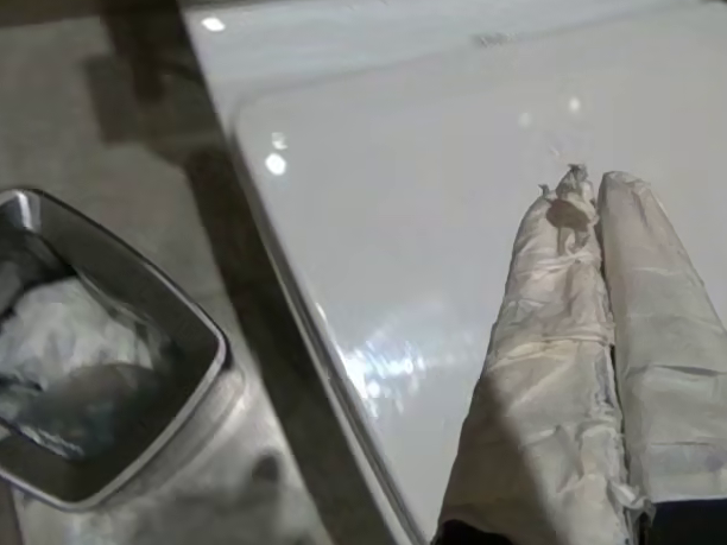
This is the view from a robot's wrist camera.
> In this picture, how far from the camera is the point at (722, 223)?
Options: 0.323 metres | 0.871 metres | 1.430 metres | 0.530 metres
0.530 metres
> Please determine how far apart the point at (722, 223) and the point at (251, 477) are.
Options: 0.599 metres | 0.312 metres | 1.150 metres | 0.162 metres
0.599 metres
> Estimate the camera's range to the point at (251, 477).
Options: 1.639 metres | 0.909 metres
0.909 metres
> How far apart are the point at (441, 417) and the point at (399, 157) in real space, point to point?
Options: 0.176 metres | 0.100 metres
0.176 metres
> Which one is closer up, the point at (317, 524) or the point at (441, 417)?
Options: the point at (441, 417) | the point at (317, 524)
the point at (441, 417)
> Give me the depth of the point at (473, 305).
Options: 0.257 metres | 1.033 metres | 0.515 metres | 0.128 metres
0.515 metres
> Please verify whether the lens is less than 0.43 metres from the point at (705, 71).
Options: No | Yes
No
